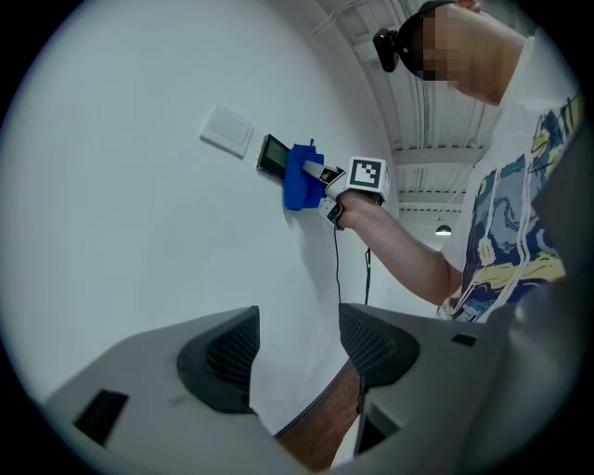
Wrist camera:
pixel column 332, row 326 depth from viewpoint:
54 centimetres
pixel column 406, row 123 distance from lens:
104 centimetres
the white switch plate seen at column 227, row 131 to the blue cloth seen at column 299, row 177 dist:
18 centimetres
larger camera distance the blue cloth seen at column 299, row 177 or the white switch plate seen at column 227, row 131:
the blue cloth
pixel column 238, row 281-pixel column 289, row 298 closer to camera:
pixel column 238, row 281
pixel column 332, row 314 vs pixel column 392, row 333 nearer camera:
pixel column 392, row 333
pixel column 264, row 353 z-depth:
29 centimetres
